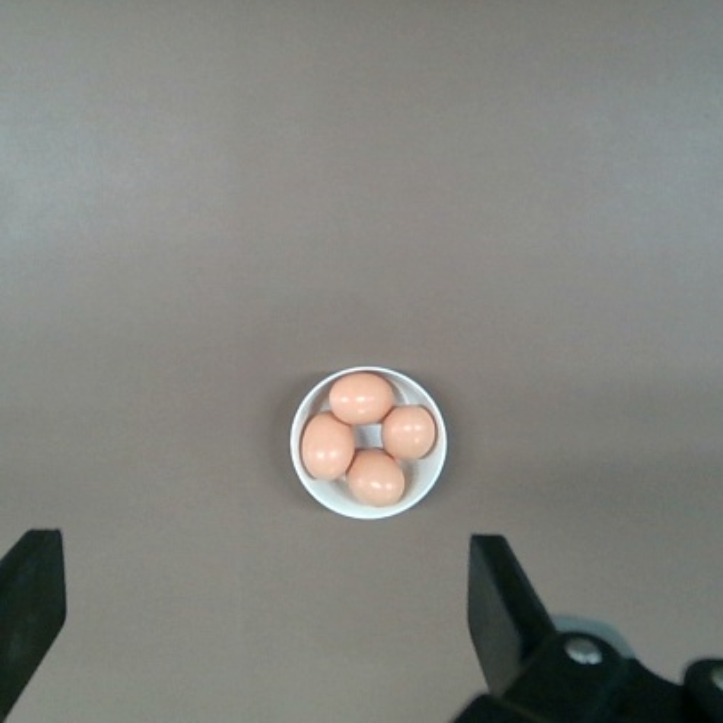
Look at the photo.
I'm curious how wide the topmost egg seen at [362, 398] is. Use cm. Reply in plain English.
I'd put it at 5.0 cm.
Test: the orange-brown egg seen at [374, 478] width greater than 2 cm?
Yes.
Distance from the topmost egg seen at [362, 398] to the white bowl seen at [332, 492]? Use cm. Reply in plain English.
Approximately 8.1 cm.
